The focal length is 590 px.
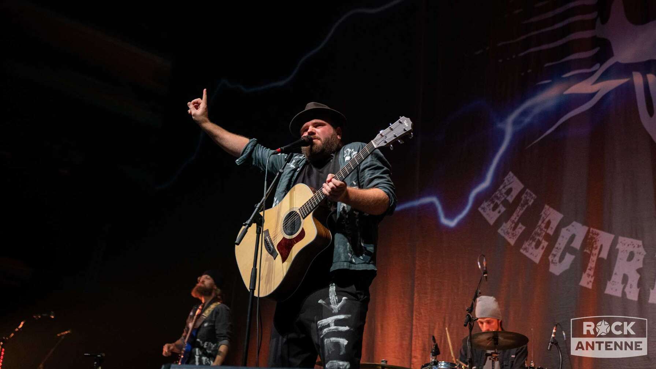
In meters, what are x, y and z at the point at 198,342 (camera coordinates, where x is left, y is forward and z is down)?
(1.18, 5.35, 1.44)

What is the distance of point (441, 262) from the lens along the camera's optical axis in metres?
4.99

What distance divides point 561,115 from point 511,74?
24.8 inches

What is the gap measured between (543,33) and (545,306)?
2301 mm

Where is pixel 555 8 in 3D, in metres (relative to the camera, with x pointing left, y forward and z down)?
(-1.94, 5.00, -1.50)

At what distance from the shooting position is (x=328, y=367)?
2.27m

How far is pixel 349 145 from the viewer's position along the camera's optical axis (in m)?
2.83

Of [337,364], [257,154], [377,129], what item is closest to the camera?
[337,364]

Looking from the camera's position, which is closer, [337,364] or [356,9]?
[337,364]

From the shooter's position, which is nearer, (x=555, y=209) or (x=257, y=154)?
(x=257, y=154)

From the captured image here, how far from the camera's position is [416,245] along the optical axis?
5191mm

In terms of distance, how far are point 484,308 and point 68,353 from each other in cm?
492

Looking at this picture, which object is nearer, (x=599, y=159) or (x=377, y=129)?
(x=599, y=159)

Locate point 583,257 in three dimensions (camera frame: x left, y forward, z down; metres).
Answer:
(-1.87, 4.29, 0.54)

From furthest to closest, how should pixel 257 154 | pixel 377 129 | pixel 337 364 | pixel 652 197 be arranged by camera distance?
pixel 377 129 → pixel 652 197 → pixel 257 154 → pixel 337 364

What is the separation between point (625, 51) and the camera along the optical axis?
14.8 feet

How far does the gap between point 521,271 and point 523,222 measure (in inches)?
15.2

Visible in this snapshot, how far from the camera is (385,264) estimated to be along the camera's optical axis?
211 inches

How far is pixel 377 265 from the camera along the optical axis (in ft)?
17.6

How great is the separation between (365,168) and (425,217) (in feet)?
8.71

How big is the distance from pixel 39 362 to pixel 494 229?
5338mm

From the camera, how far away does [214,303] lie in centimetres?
554

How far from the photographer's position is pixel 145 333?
6.73m
